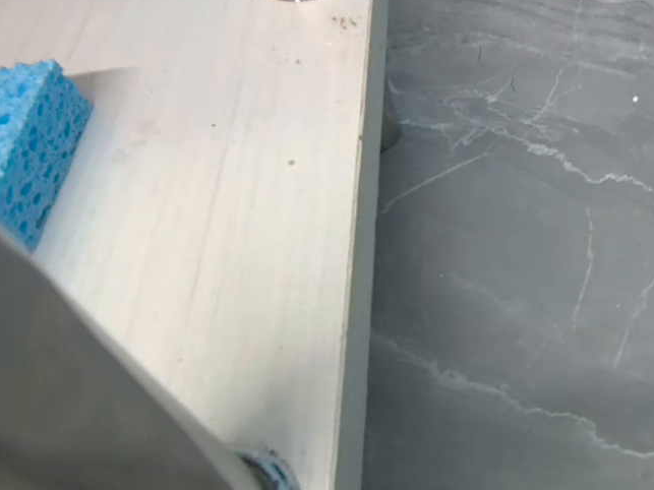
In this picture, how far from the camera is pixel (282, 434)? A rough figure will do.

14 cm or so.

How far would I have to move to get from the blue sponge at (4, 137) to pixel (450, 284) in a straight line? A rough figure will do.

I get 12 cm.

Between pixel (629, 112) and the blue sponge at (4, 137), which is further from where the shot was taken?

Pixel (629, 112) sits farther back.

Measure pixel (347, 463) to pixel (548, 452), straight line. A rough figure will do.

I get 7 cm.

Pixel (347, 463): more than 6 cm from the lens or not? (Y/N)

Y

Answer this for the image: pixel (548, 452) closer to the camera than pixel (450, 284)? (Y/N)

Y

